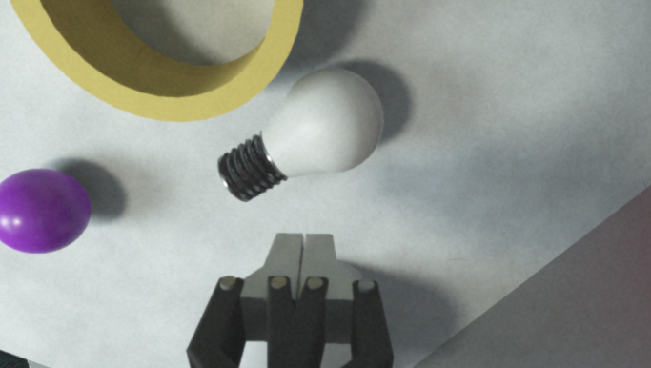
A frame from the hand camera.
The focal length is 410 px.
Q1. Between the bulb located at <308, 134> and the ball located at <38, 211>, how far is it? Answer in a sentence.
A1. The Euclidean distance from the ball located at <38, 211> to the bulb located at <308, 134> measures 128 millimeters.

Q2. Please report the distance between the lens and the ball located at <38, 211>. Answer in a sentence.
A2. The z-distance from the camera to the ball located at <38, 211> is 184 millimeters.

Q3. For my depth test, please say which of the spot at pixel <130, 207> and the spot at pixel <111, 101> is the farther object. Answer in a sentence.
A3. Between the spot at pixel <130, 207> and the spot at pixel <111, 101>, the one lying at greater depth is the spot at pixel <130, 207>.

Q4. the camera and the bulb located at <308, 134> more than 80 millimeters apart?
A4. Yes.

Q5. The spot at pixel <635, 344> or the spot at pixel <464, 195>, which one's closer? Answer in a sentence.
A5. Between the spot at pixel <635, 344> and the spot at pixel <464, 195>, the nearer to the camera turns out to be the spot at pixel <464, 195>.

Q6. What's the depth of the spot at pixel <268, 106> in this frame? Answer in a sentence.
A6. The estimated depth of the spot at pixel <268, 106> from the camera is 201 millimeters.

